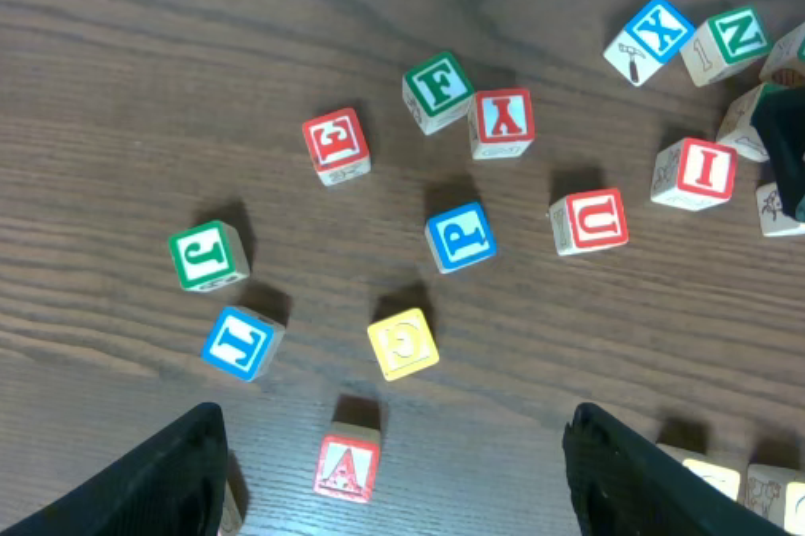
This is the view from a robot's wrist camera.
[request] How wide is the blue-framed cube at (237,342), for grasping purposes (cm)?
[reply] Approximately 3.4cm.
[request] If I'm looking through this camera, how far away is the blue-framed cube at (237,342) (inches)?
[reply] Approximately 10.5in.
